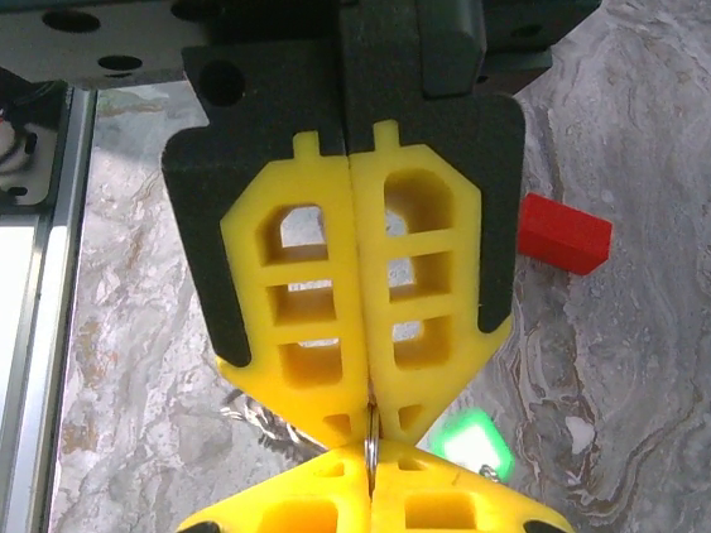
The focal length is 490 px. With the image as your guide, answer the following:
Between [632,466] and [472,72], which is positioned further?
[632,466]

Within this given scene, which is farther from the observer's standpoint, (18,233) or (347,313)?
(18,233)

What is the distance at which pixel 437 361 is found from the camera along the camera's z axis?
0.09 meters

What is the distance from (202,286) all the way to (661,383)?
33.2 centimetres

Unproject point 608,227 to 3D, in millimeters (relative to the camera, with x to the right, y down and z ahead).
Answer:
(165, -25, 318)

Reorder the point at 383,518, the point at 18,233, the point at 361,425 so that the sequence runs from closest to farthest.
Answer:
1. the point at 383,518
2. the point at 361,425
3. the point at 18,233

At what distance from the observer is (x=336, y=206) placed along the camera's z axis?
0.07 metres

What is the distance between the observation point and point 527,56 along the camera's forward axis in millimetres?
109

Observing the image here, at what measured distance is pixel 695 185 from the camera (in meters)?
0.39

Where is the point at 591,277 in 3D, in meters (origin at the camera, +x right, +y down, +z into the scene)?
(0.164, 0.007, 0.337)

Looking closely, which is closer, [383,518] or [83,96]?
[383,518]

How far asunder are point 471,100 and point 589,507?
0.941 feet

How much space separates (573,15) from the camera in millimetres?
92

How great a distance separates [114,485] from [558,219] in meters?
0.30

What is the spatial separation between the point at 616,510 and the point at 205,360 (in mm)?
252

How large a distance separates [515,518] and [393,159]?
5.1 cm

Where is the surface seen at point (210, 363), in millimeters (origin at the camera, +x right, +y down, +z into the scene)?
(-82, 55, 280)

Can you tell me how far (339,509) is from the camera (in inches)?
2.67

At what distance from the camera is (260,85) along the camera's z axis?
0.07m

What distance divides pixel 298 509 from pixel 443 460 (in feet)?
0.08

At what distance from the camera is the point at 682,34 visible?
0.46 m

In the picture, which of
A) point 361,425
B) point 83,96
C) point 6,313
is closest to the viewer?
point 361,425

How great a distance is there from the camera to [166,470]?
254 mm
